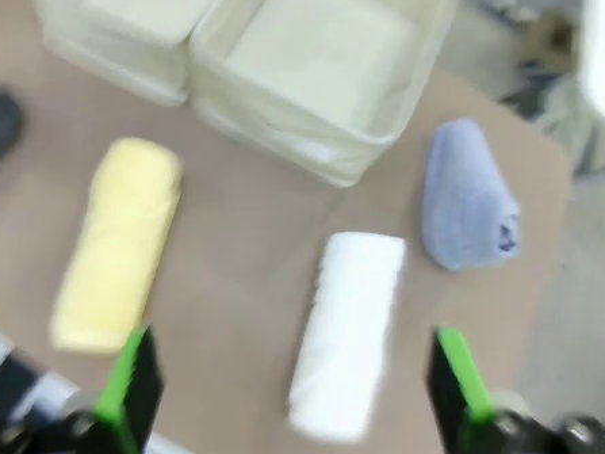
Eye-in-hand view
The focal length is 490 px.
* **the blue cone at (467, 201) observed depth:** 18.8 inches.
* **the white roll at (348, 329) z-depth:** 19.2 inches.
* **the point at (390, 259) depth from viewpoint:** 19.9 inches.
